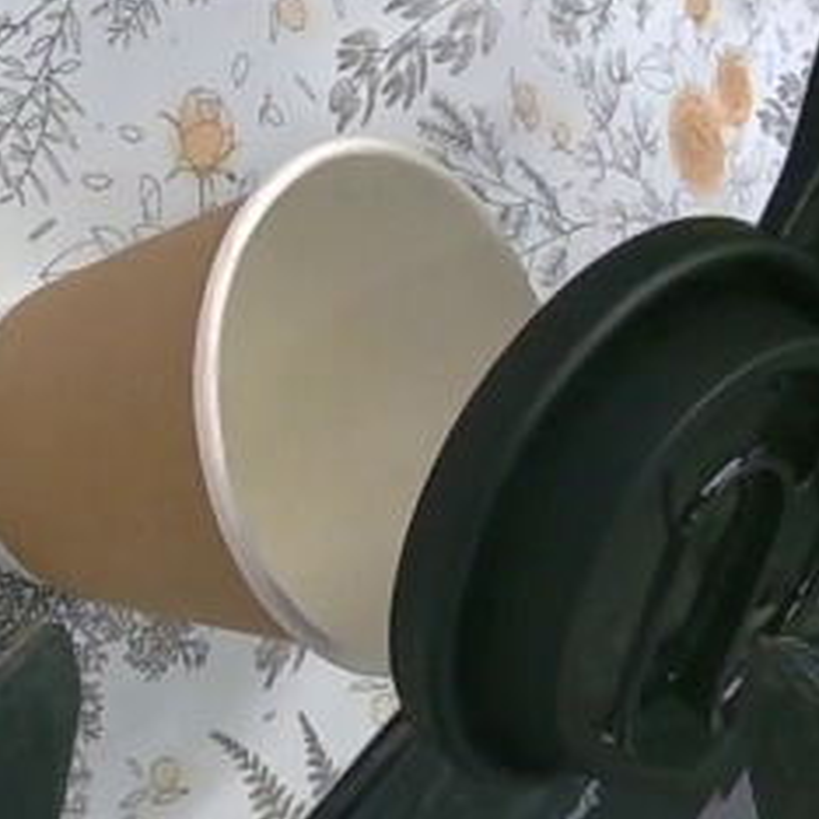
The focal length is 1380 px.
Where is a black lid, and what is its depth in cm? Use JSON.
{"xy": [621, 519], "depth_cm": 16.7}
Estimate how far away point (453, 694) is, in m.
0.182
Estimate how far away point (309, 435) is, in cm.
26.5
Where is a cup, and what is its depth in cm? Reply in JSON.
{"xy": [201, 425], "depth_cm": 19.5}
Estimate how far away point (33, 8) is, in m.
0.283
